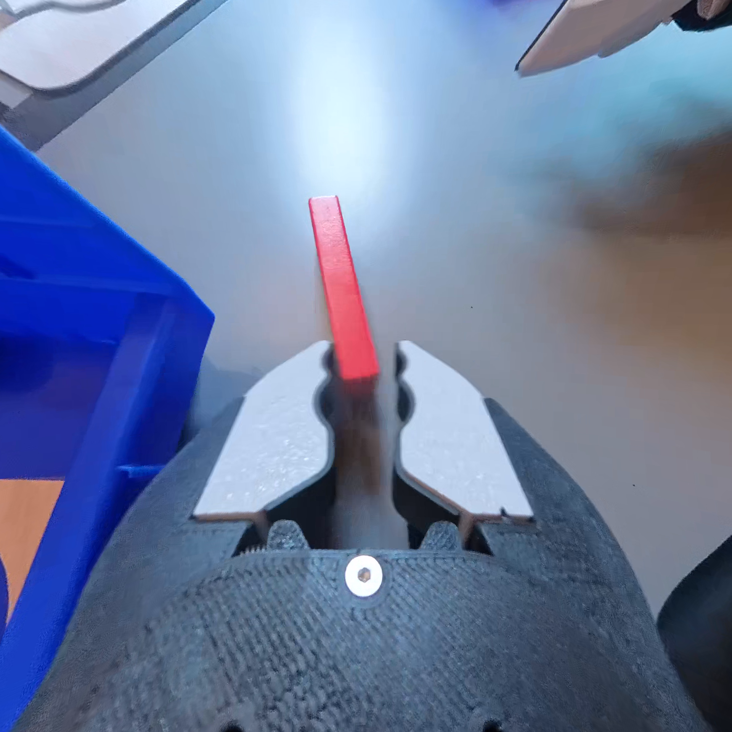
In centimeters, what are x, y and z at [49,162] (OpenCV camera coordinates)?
(-20.2, -13.0, 19.6)

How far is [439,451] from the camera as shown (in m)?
0.077

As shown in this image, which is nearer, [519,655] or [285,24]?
[519,655]

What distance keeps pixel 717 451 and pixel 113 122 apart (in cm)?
38.4

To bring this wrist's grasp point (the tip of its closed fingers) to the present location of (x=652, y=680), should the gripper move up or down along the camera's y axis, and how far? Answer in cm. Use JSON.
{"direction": "down", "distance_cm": 5.3}

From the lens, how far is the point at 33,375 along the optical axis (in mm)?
151

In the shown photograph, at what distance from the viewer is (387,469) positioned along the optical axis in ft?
0.441

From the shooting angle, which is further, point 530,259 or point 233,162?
point 233,162

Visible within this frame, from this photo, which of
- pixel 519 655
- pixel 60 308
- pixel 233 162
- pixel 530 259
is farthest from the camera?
pixel 233 162

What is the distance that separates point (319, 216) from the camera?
0.484 feet

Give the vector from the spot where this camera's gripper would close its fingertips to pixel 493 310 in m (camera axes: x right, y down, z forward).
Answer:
(0.065, -0.019, 0.011)

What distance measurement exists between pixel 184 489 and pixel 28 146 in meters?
0.283

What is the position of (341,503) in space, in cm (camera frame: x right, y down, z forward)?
(-1.1, 5.9, 13.1)

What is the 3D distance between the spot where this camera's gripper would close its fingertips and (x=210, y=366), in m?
0.077

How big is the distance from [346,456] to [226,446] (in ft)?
0.223

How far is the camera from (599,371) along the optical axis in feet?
0.471

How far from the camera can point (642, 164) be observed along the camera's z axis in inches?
7.08

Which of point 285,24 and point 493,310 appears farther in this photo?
point 285,24

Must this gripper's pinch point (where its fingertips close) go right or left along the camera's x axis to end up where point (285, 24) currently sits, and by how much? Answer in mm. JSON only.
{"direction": "left", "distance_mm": 60}

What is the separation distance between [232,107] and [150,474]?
0.775ft

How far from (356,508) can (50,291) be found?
5.70 inches

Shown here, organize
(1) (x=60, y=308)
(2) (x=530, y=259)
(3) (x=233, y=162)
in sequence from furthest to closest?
(3) (x=233, y=162), (2) (x=530, y=259), (1) (x=60, y=308)

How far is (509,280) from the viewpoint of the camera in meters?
0.160

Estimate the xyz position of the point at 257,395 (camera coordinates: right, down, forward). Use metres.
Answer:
(-0.033, 0.009, 0.095)

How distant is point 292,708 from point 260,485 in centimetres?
3.7

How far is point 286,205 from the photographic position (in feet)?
0.592

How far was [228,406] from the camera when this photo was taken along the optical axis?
0.296 feet
